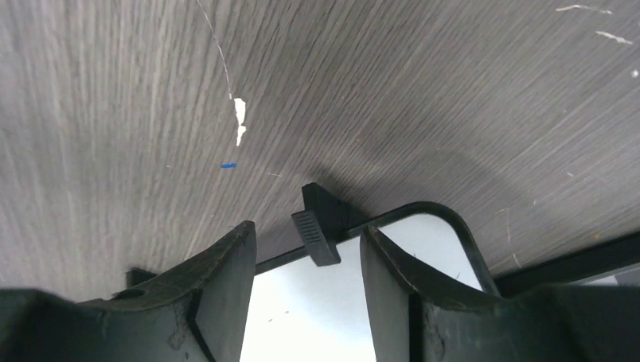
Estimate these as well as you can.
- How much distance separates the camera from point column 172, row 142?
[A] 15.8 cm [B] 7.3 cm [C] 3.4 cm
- [A] 15.8 cm
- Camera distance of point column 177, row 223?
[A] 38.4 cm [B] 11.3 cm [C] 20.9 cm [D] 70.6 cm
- [C] 20.9 cm
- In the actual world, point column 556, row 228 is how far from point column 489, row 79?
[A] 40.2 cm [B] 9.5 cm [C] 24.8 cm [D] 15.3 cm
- [D] 15.3 cm
